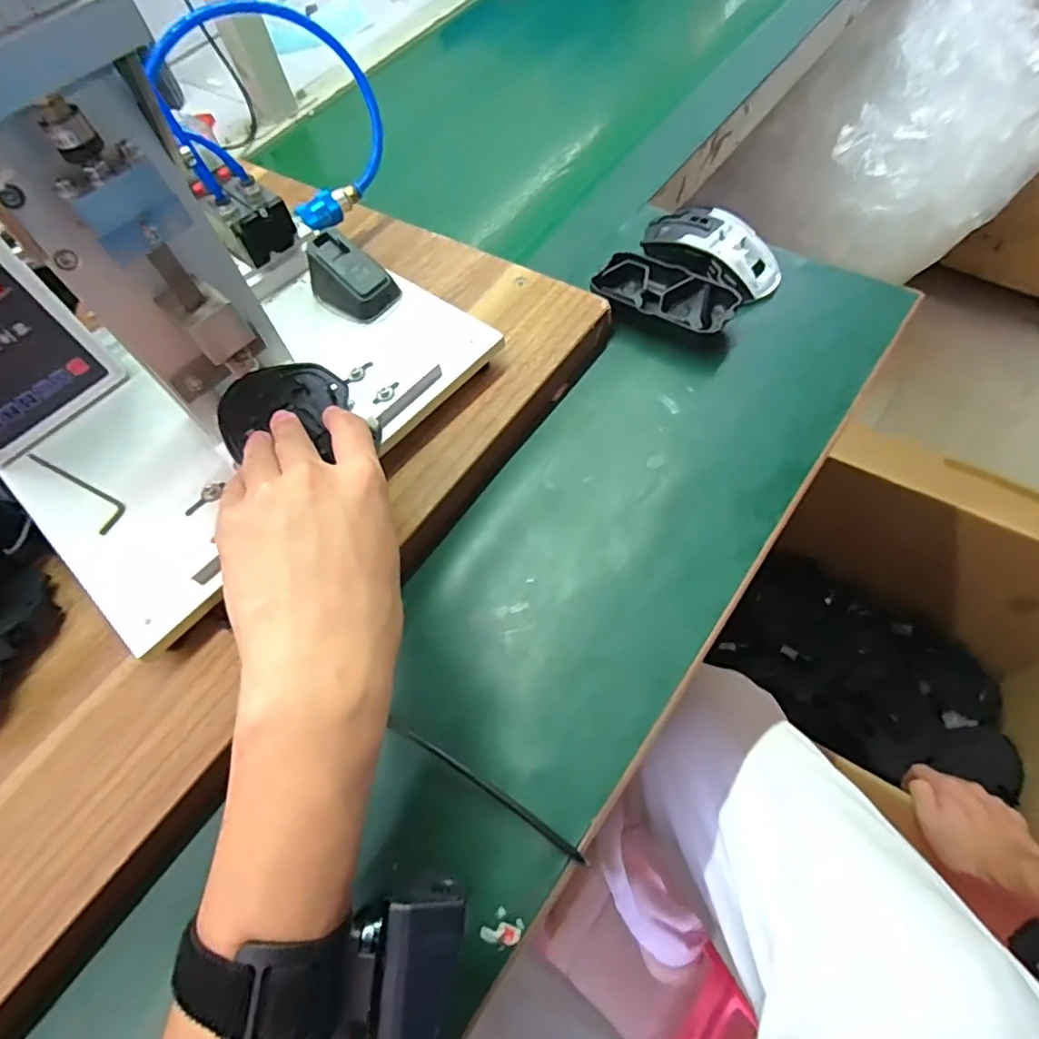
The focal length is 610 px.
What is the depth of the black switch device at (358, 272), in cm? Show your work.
Opposite edges: (306, 244), (388, 309)
True size ≈ 7.8 cm
Apparent size = √((388 - 306)² + (309 - 244)²) = 105 px
Depth = focal length · true size / apparent size = 610 · 7.8 / 105 = 45.3 cm
